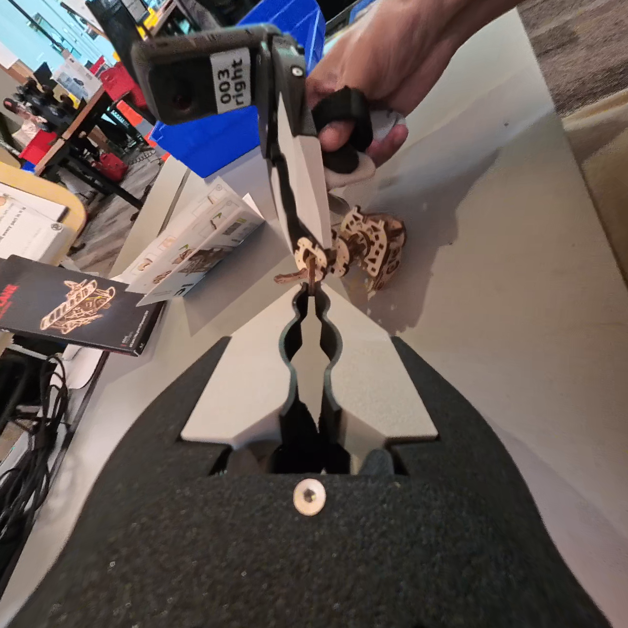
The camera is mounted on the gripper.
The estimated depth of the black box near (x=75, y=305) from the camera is 34 centimeters.
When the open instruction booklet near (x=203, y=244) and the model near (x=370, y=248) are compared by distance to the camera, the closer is the model.
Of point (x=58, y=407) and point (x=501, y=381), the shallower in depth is point (x=501, y=381).
